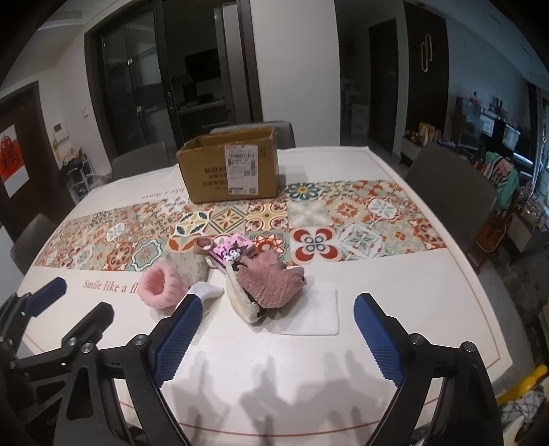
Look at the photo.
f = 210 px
<question>If I drew a straight line from the cream slipper at pixel [240, 298] to the patterned runner at pixel [343, 220], how long would it be, in cm?</question>
<answer>27.7 cm.</answer>
<question>From where the camera stands, is the grey printed pouch at pixel [187, 268] or the cream slipper at pixel [240, 298] closer?</question>
<answer>The cream slipper.</answer>
<question>How far from the camera would you say the open cardboard box at pixel [230, 168] is, in cm?</question>
<answer>45.5 cm.</answer>
<question>Tell me which of the surface at [403, 159] and the small pink roll at pixel [204, 244] is more distant from the lens.</question>
<answer>The surface at [403, 159].</answer>
<question>How far apart are the grey printed pouch at pixel [187, 268] and the surface at [339, 205] in real space, point to point, in cm?</question>
<answer>34.5 cm.</answer>
<question>Please report the distance between the lens and the patterned runner at pixel [343, 220]. In cm, please.</question>
<answer>42.8 cm.</answer>
<question>which is deeper the surface at [425, 332] or the surface at [429, 159]</question>
<answer>The surface at [429, 159].</answer>
<question>How far away does the flat white cloth at pixel [319, 314] sit from the point where this was shot, in cm?</question>
<answer>27.8 cm.</answer>
